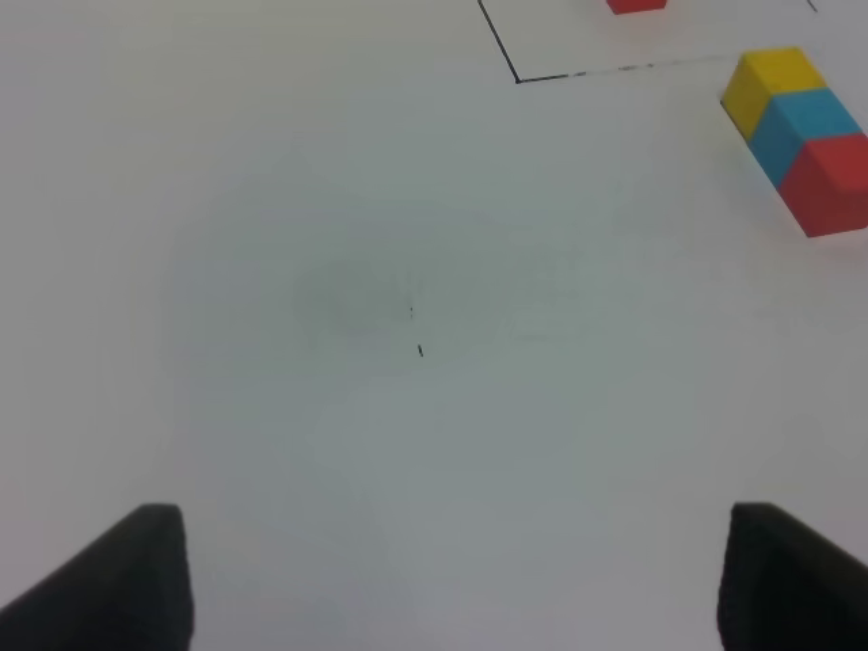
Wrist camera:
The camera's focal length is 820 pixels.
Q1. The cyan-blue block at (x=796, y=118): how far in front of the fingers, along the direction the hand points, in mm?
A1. approximately 373 mm

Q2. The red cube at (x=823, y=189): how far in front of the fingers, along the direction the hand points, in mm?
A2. approximately 341 mm

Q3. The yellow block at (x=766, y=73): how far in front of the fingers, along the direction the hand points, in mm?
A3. approximately 406 mm

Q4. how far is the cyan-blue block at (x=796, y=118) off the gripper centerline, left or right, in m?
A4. right 0.198 m

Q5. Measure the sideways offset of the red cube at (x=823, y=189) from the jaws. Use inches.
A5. right 8.1 in

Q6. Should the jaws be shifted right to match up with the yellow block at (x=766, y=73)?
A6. yep

